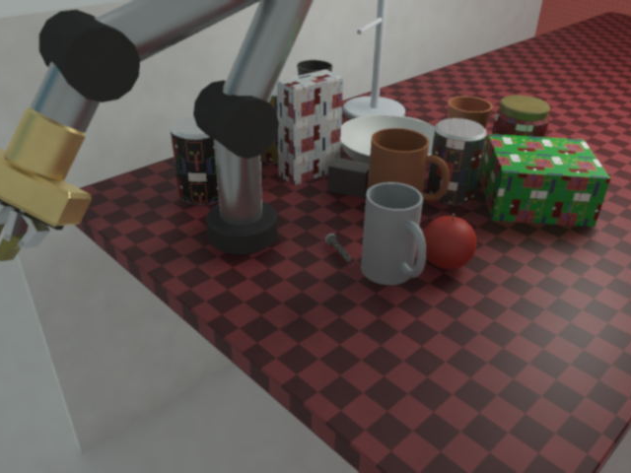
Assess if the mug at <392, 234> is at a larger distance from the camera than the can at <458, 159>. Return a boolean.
False
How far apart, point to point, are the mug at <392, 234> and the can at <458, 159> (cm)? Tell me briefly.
Somewhere around 22.0 centimeters.
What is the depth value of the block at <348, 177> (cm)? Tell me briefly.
It's about 87.5 centimeters away.
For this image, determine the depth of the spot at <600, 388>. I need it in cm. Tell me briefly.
57.8 centimeters, roughly.
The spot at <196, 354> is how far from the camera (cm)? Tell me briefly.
163.1 centimeters or so.
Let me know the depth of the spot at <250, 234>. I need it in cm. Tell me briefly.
74.2 centimeters.
